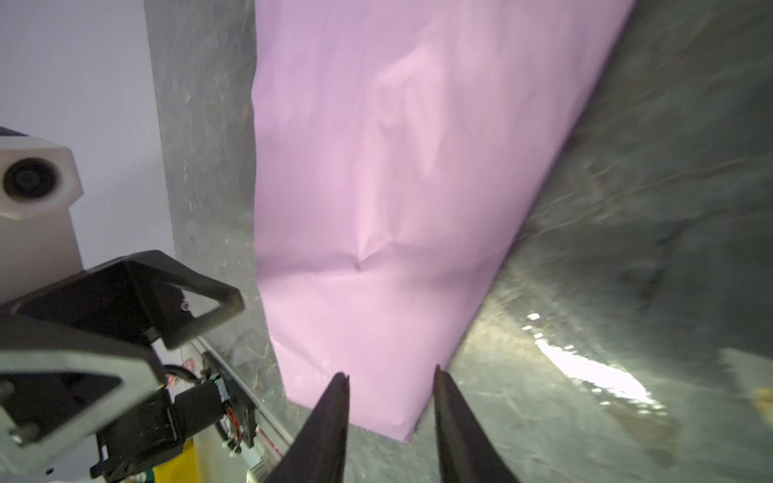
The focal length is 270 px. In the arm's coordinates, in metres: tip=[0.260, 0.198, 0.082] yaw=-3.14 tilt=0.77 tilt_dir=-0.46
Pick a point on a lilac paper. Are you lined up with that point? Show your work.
Lilac paper: at (374, 188)
Spot straight below the gripper: (472, 315)
Offset right in the image ≈ -0.041 m
Offset up in the image ≈ 0.064 m
Image right, in the arm's axes = (cos(yaw), sin(yaw)) = (cos(-3.14), sin(-3.14)) = (-1.000, -0.002)
Image up, in the arm's axes = (-sin(yaw), cos(yaw)) = (0.002, -1.000)
Move = offset right · image right + offset up · image up = -0.041 · (-1.000, -0.002) + 0.064 · (0.002, -1.000) = (0.041, -0.064) m
Goal = tip + move = (0.260, 0.198) + (0.041, -0.064) = (0.301, 0.134) m
Distance to move = √(0.041² + (-0.064)²) = 0.076 m
Lined up (within 0.02 m)? 0.076 ≥ 0.02, so no
